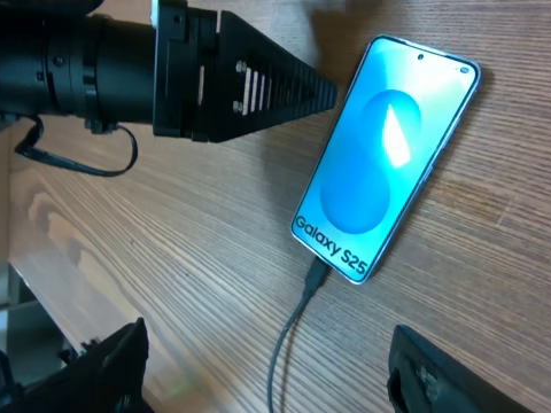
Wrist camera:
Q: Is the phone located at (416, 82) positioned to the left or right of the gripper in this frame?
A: Right!
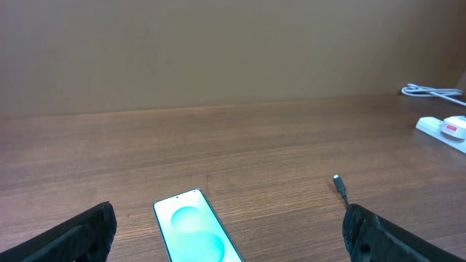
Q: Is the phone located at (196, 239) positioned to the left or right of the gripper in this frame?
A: Left!
